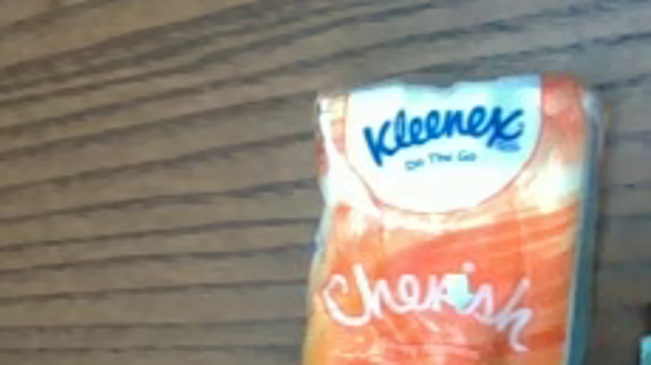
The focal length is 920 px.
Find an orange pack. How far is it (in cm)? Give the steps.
Position in the image: (451, 162)
Edges: (315, 260), (585, 284)
Span in the image = √((585 − 315)² + (284 − 260)²) = 271 px
Real span ≈ 5.1 cm
Depth = focal length × real span / span in the image = 920 × 5.1 / 271 = 17.3 cm
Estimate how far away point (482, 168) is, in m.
0.166
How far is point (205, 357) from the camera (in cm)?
22.6
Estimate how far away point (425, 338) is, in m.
0.177
